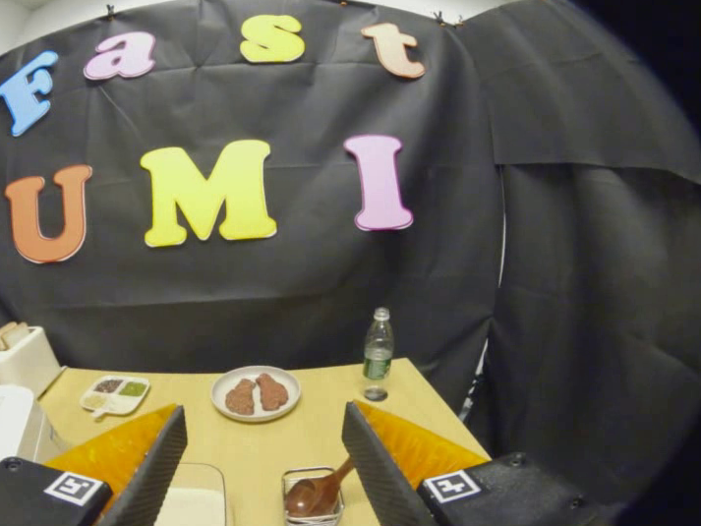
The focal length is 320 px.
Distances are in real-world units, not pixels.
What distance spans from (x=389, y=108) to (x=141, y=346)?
1092 mm

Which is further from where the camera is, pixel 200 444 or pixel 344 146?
pixel 344 146

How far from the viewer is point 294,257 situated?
821 millimetres

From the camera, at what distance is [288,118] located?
0.79 meters

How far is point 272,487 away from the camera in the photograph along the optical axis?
36.0 cm

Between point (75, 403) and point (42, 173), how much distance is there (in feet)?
2.41

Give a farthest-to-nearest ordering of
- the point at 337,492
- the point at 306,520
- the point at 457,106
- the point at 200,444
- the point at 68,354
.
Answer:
1. the point at 457,106
2. the point at 68,354
3. the point at 200,444
4. the point at 337,492
5. the point at 306,520

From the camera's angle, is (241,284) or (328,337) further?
(328,337)

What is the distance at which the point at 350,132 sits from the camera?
2.777ft

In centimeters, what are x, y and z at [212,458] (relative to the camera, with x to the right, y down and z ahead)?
(-21.0, 38.1, 40.2)

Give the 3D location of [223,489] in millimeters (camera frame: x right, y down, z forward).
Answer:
(-158, 381, 323)

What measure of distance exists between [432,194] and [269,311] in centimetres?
61.8

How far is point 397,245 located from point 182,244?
0.59 m

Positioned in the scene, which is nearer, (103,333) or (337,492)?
(337,492)

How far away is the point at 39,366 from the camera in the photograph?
43.6 cm

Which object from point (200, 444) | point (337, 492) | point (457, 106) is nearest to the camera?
point (337, 492)

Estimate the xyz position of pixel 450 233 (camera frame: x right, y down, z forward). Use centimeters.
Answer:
(32.1, -10.7, 95.8)

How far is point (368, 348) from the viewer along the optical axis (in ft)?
2.04

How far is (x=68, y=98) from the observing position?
0.52m

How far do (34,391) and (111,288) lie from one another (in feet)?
1.28

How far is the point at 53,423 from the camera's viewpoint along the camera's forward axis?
0.34 metres

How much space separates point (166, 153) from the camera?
2.266 feet

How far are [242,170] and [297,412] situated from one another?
2.233 ft
